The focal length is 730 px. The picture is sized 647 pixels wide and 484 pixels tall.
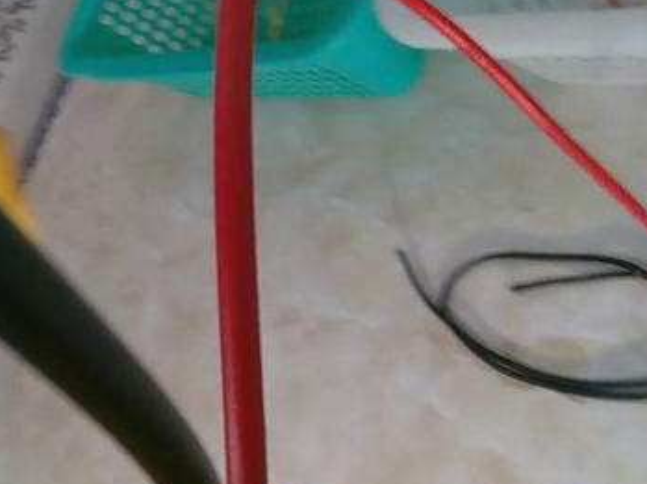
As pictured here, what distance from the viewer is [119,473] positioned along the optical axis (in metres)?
0.46

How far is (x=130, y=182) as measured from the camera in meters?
0.57

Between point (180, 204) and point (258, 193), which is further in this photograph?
point (180, 204)

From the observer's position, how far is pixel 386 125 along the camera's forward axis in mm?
435

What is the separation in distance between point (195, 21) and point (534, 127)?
28.3 centimetres

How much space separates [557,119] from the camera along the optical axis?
14.74 inches

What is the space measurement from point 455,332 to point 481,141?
0.10 m

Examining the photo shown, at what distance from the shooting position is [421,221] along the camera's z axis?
0.40 m

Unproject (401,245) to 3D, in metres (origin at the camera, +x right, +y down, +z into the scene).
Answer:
(0.041, 0.002, 0.400)

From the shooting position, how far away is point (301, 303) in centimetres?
42.3

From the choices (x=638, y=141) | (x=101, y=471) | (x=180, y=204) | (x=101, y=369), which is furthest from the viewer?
(x=180, y=204)

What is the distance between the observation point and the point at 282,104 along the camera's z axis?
49.4 cm

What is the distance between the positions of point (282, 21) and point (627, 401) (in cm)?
33.5

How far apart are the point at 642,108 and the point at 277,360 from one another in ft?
0.74

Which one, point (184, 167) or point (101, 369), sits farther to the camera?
point (184, 167)

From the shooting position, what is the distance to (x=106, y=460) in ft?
1.53

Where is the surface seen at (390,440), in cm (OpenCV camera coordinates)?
(3.2, 9.7, 36.1)

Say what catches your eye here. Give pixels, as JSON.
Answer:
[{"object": "red cable", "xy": [236, 264]}]
